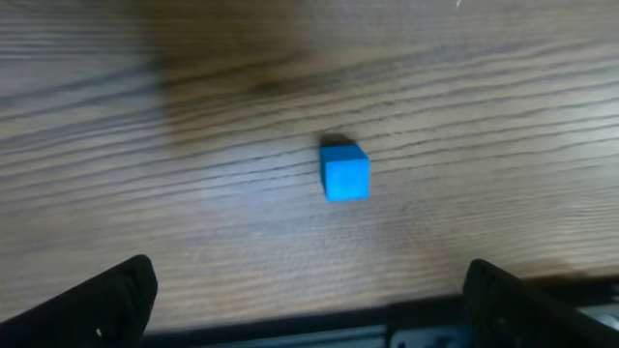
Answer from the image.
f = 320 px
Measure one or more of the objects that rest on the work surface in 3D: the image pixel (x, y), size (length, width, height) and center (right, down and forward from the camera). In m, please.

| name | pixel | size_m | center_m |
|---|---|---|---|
| blue cube | [345, 169] | [0.028, 0.028, 0.026] | [0.020, -0.003, 0.201] |

